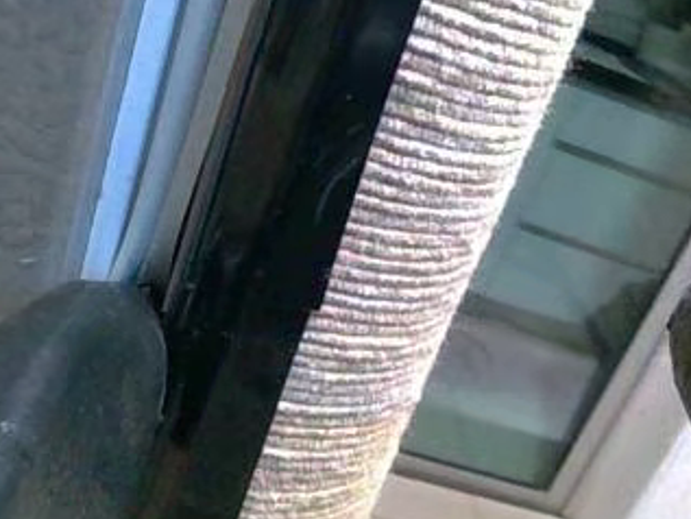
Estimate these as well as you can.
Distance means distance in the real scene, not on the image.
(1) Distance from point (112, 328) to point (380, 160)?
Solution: Between point (380, 160) and point (112, 328), the distance is 1.2 inches.
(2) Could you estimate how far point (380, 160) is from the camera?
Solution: Point (380, 160) has a depth from the camera of 3.5 inches.
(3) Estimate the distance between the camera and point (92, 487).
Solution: From the lens, point (92, 487) is about 3.1 inches away.
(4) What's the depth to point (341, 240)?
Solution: In camera coordinates, point (341, 240) has a depth of 3.4 inches.
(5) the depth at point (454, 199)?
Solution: Point (454, 199) lies at roughly 3.8 inches from the camera.
